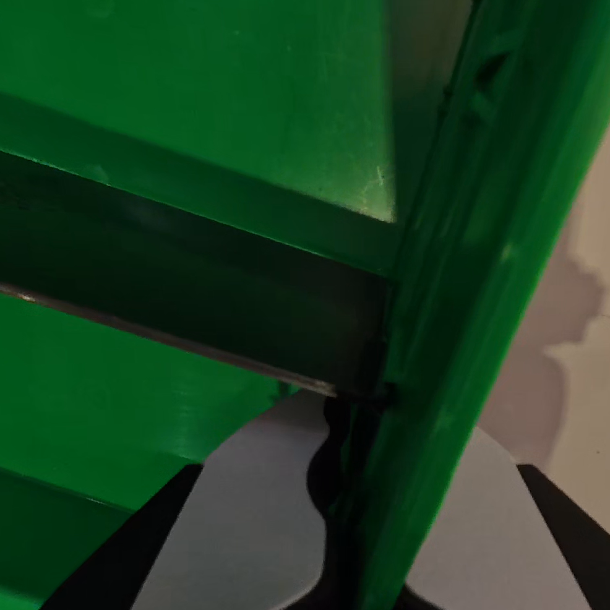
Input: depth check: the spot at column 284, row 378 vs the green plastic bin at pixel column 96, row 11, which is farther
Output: green plastic bin at pixel column 96, row 11
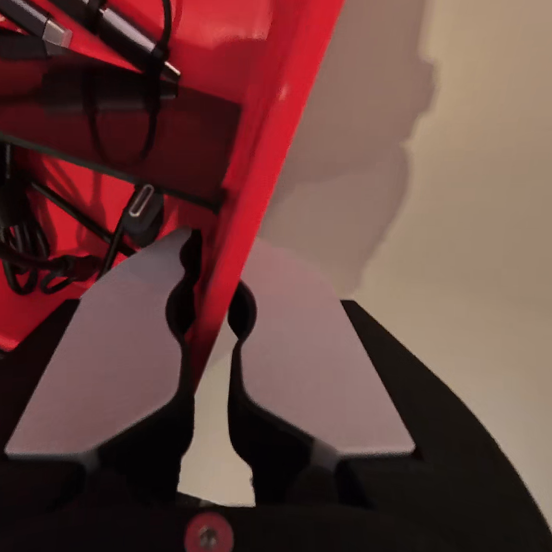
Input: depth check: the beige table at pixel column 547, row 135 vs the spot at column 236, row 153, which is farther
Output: beige table at pixel column 547, row 135
